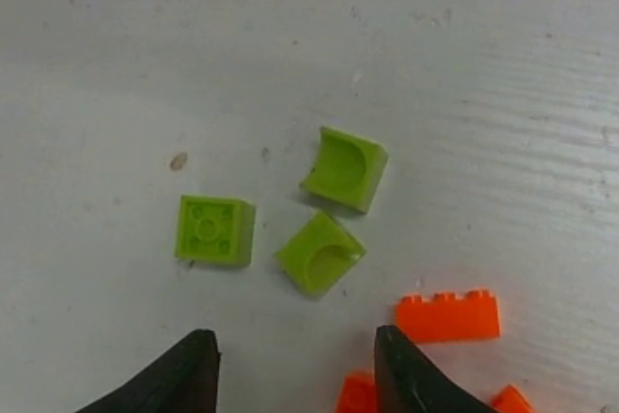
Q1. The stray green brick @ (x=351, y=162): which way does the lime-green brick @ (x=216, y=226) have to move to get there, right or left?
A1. right

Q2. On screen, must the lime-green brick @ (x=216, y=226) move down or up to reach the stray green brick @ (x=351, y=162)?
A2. up

